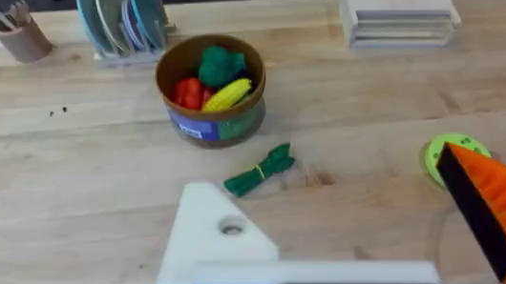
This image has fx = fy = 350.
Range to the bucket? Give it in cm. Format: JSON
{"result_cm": 44.0}
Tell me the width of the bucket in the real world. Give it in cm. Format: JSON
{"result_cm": 13.7}
